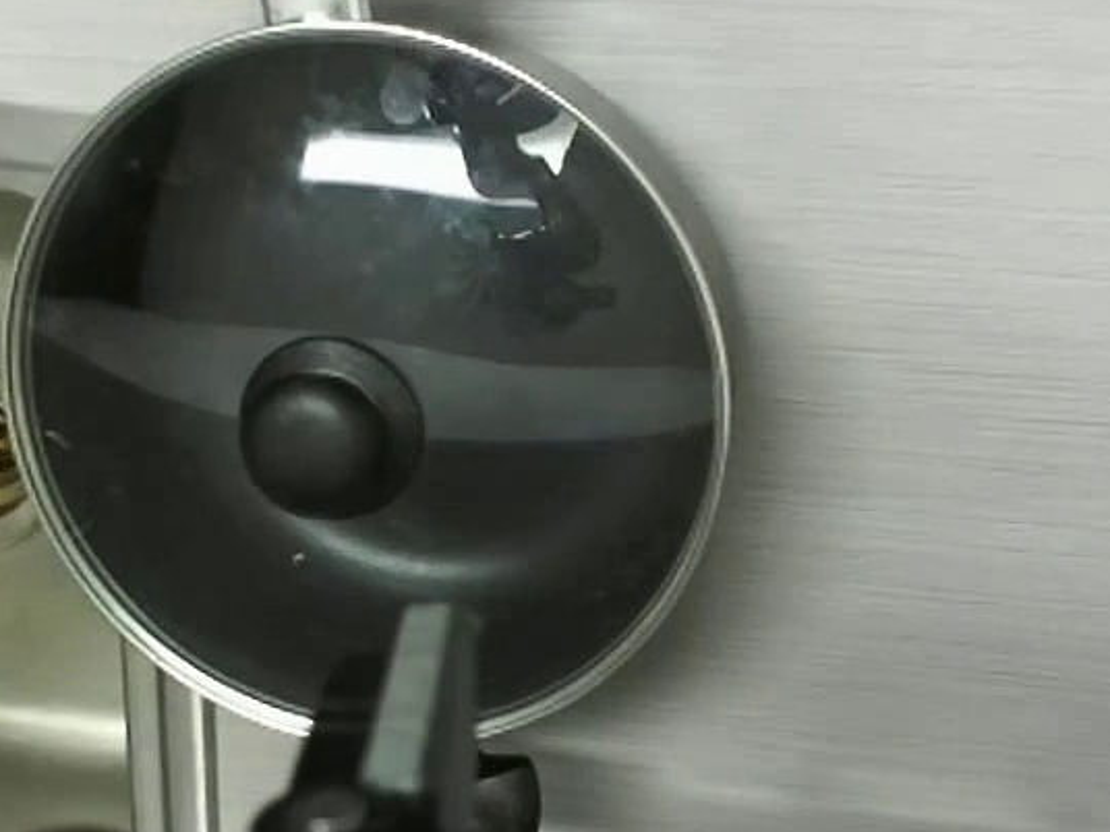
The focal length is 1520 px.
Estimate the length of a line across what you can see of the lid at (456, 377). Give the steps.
Real size ~ 23.7 cm
Edge pixels: (13, 369), (725, 383)
Size in pixels = sqrt((725 - 13)**2 + (383 - 369)**2) = 712 px
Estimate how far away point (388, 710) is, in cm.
13.3
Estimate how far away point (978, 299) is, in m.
0.561
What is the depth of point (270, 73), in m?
0.461
